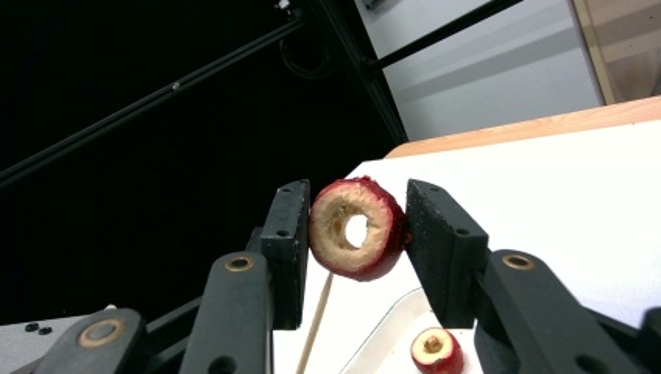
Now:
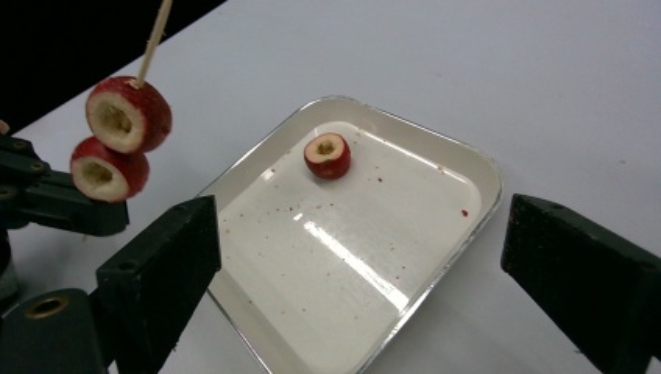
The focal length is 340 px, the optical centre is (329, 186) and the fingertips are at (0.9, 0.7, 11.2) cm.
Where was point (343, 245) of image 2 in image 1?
out of view
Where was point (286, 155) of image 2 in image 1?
[390, 355]
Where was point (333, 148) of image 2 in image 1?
[441, 344]
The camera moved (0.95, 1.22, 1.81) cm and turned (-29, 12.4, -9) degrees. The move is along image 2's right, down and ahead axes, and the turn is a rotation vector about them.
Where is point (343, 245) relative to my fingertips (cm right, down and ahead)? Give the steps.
Match in image 1: out of view, so can't triangulate
Estimated depth ≈ 18.6 cm
Right of the camera = (x − centre x) × depth / focal length = (343 − 329) × 18.6 / 340 = 0.8 cm
Down from the camera = (y − centre y) × depth / focal length = (245 − 186) × 18.6 / 340 = 3.2 cm
From the fingertips = (right, down, depth) − fingertips = (0.8, 3.2, 18.6) − (0.9, 0.7, 11.2) = (-0.1, 2.5, 7.4) cm
Would closing now pinch that exact spot? no
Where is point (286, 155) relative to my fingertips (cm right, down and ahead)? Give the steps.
Match in image 1: (390, 355)
Lens distortion: small, but the point shifts too little to triangulate reliably
Estimated depth ≈ 24.6 cm
Right of the camera = (x − centre x) × depth / focal length = (286 − 329) × 24.6 / 340 = -3.1 cm
Down from the camera = (y − centre y) × depth / focal length = (155 − 186) × 24.6 / 340 = -2.2 cm
From the fingertips = (right, down, depth) − fingertips = (-3.1, -2.2, 24.6) − (0.9, 0.7, 11.2) = (-4.0, -2.9, 13.4) cm
Would closing now pinch that exact spot? no
